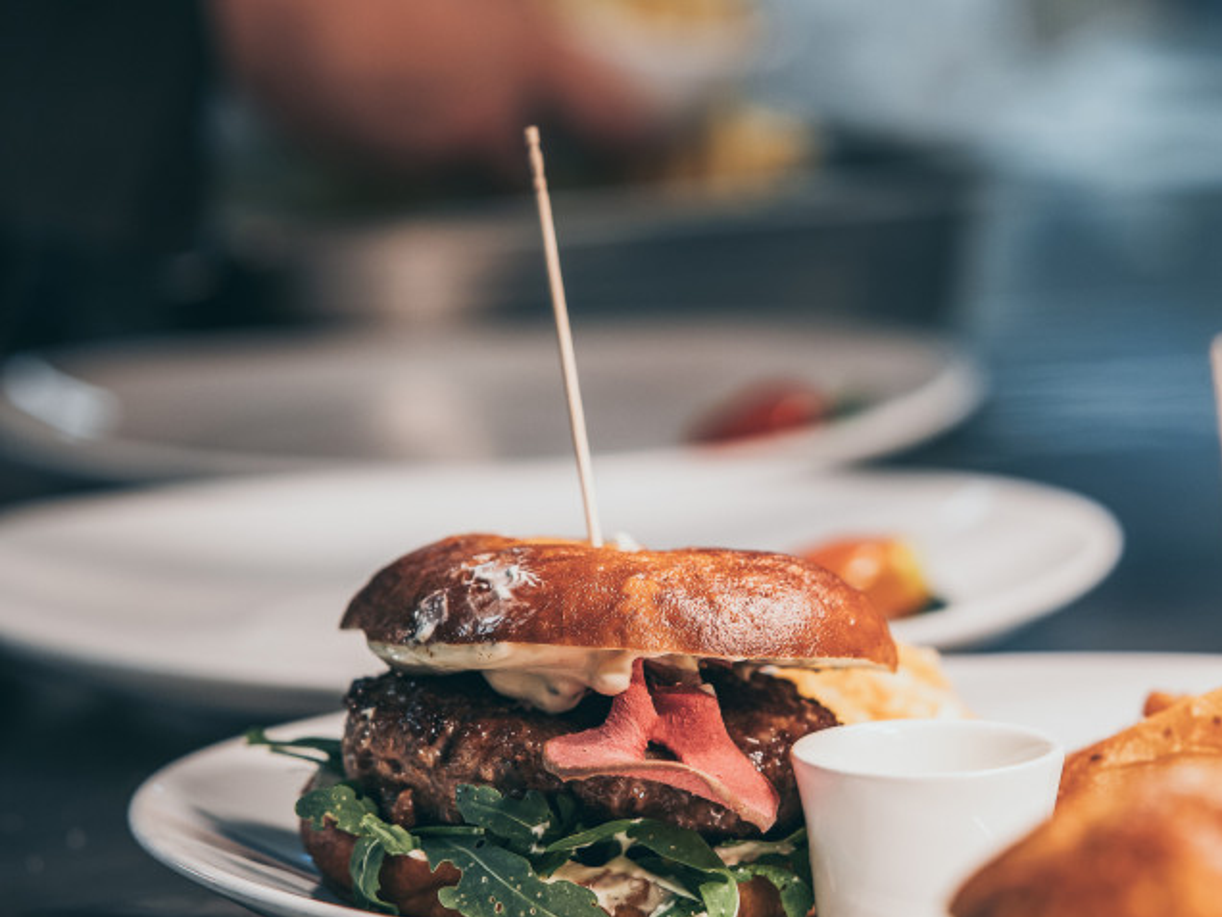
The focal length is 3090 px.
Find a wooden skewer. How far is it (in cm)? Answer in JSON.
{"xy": [563, 337], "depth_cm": 62.6}
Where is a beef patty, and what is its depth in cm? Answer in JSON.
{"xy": [513, 737], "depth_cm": 61.8}
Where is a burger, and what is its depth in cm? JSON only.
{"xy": [585, 737], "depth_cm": 60.5}
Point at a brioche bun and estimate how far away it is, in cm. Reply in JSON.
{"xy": [617, 600], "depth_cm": 58.7}
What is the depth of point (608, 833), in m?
0.608
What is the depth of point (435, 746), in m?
0.621
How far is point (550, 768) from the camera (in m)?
0.606
